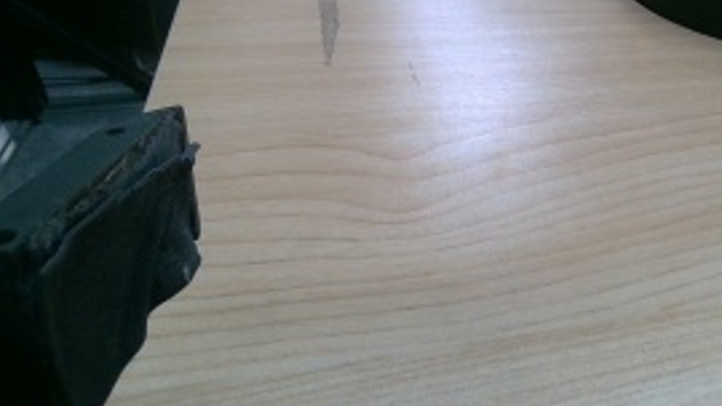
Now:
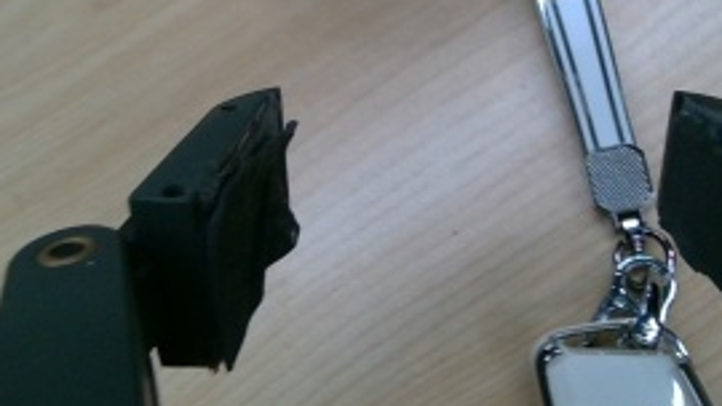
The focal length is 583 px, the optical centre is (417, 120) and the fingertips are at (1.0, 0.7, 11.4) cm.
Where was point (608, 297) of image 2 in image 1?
out of view
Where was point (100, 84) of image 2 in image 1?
[503, 43]
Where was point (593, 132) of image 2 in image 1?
out of view
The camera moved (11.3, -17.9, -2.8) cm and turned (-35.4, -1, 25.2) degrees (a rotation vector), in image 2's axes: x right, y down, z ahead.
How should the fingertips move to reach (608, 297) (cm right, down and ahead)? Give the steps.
In image 1: out of view, so can't triangulate
Depth ≈ 15.8 cm
Right of the camera = (x - centre x) · depth / focal length = (608 - 417) · 15.8 / 583 = 5.2 cm
Down from the camera = (y - centre y) · depth / focal length = (297 - 120) · 15.8 / 583 = 4.8 cm
Offset = (right, down, depth) - fingertips = (5.2, 4.8, 15.8) - (1.0, 0.7, 11.4) = (4.2, 4.1, 4.4) cm
If I closed now, would that point be between the fingertips? no
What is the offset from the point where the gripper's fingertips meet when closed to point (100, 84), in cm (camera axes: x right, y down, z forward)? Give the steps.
In image 1: (503, 43)
Lens distortion: small
With the camera's turn undone = (503, 43) rotated by (35.4, 1, -25.2) degrees = (390, -459)
Parallax in y = -459 - 84 = -543 px
Pixels from centre = -459 - 120 = -579 px
Depth = (focal length · move down - pixels from centre · move ahead) / parallax = (583 · (-17.9) - (-579) · (-2.8)) / (-543) = (-10435.7 - 1621.2) / (-543) = -12056.9 / (-543) = 22.2 cm
Right of the camera = (x - centre x) · depth / focal length = (100 - 417) · 22.2 / 583 = -12.1 cm
Down from the camera = (y - centre y) · depth / focal length = (84 - 120) · 22.2 / 583 = -1.4 cm
Offset = (right, down, depth) - fingertips = (-12.1, -1.4, 22.2) - (1.0, 0.7, 11.4) = (-13.1, -2.1, 10.8) cm
If I closed now, would that point be between the fingertips? no
